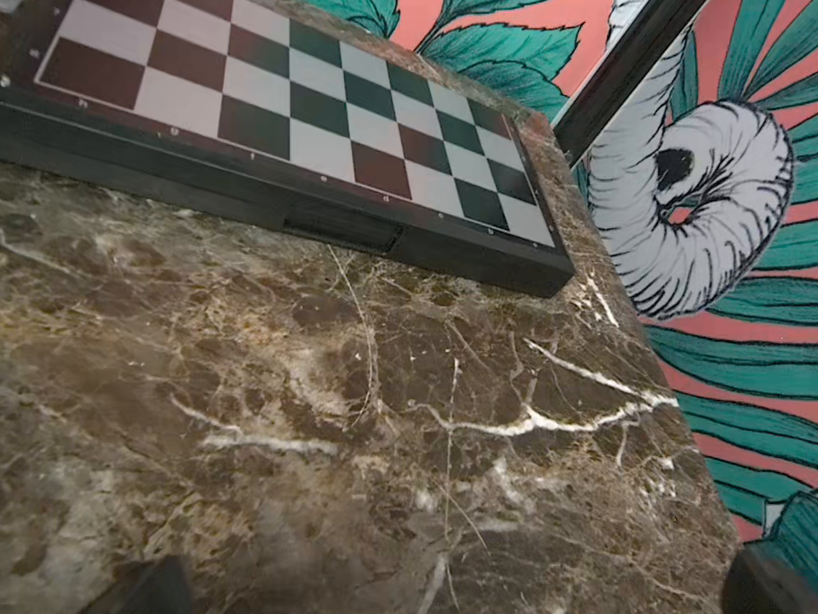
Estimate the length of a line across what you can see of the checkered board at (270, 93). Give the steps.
True span: about 27.5 cm
Edge pixels: (24, 5), (538, 189)
Apparent span = sqrt((538 - 24)^2 + (189 - 5)^2) = 546 px
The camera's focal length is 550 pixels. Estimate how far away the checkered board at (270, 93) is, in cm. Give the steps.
Depth = focal length * true span / apparent span = 550 * 27.5 / 546 = 27.7 cm
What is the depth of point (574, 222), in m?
0.43
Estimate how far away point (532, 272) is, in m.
0.32
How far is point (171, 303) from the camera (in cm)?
21.2
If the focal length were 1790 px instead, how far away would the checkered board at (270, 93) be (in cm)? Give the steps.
Depth = focal length * true span / apparent span = 1790 * 27.5 / 546 = 90.2 cm
